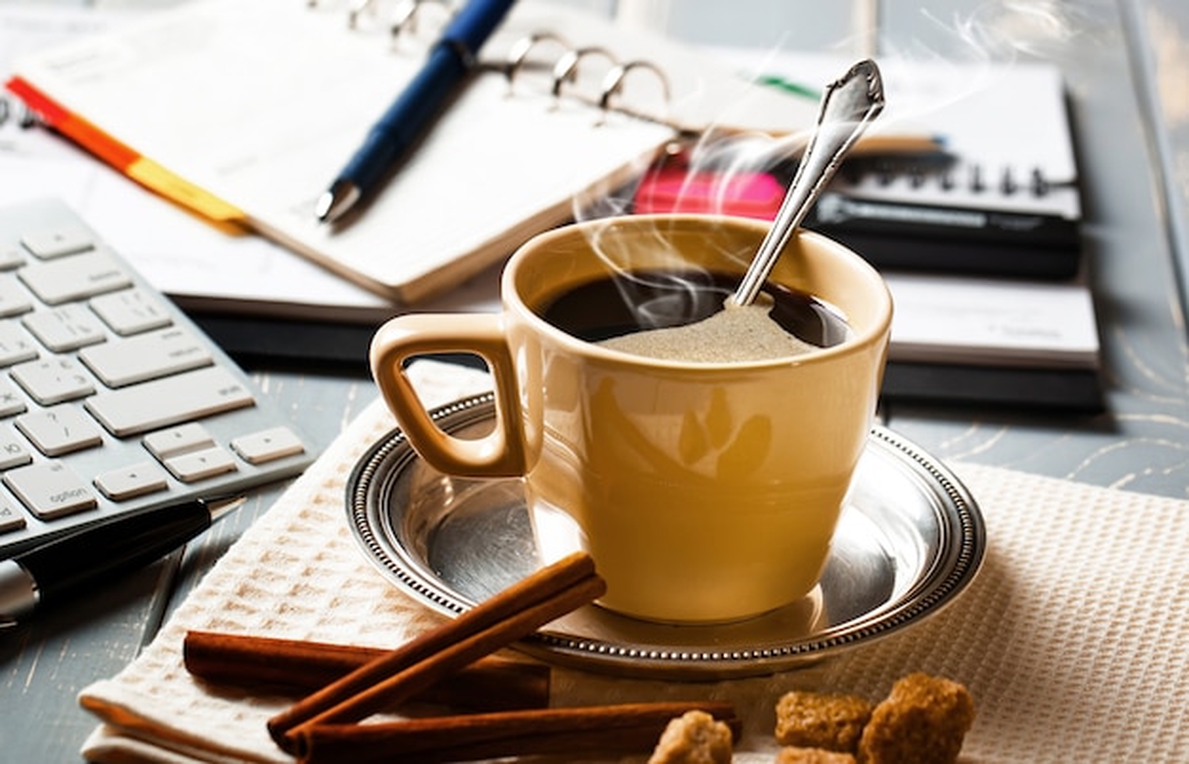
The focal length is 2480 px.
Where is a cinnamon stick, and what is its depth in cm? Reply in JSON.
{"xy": [350, 658], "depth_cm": 50.9}
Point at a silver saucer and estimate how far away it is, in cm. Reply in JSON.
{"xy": [496, 550], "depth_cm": 56.5}
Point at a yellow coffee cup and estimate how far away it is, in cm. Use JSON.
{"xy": [660, 424], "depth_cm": 50.3}
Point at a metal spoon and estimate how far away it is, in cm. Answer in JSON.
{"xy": [817, 164], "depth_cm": 55.4}
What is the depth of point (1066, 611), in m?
0.552
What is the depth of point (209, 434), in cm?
61.8
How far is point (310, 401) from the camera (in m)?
0.660
